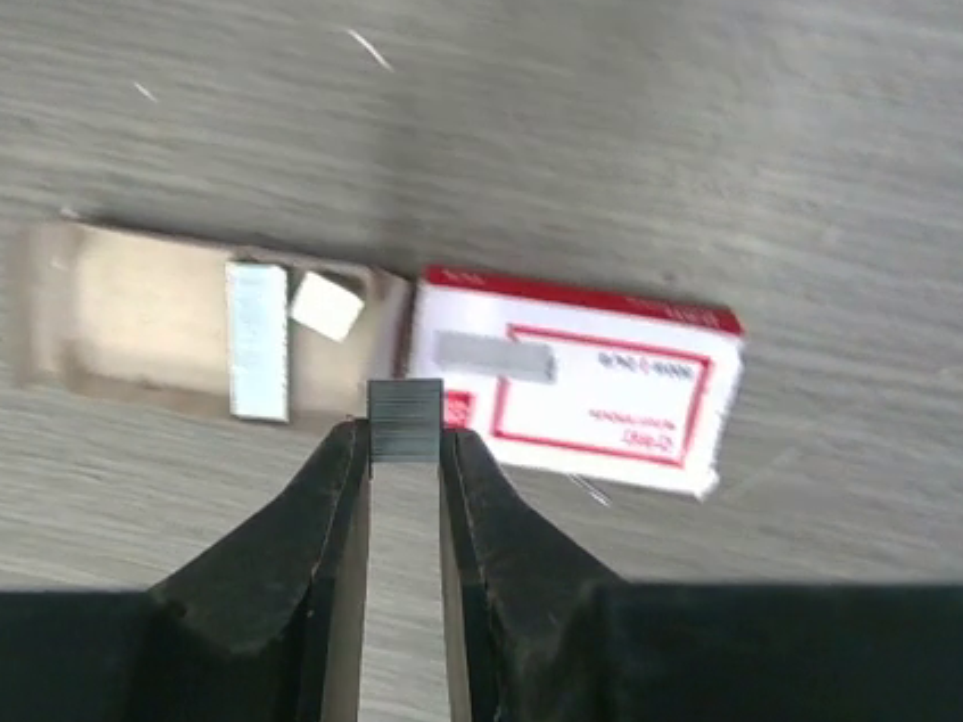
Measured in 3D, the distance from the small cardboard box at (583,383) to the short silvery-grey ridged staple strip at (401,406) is 2.2 inches.
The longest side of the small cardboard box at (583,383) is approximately 2.7 inches.
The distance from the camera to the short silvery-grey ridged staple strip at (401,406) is 5.9 inches.
